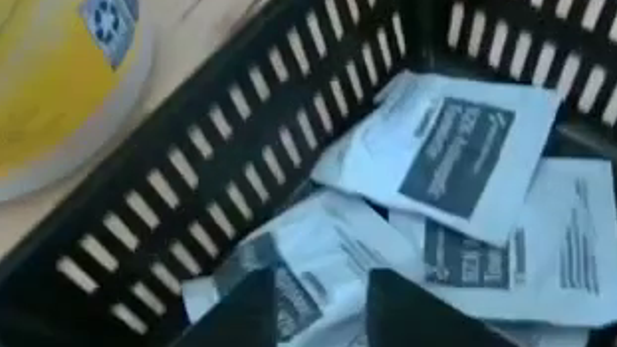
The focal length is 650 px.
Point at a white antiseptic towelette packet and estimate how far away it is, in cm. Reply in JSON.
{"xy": [441, 155], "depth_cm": 17.3}
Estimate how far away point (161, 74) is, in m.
0.231
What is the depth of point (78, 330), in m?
0.159
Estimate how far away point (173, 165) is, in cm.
15.3
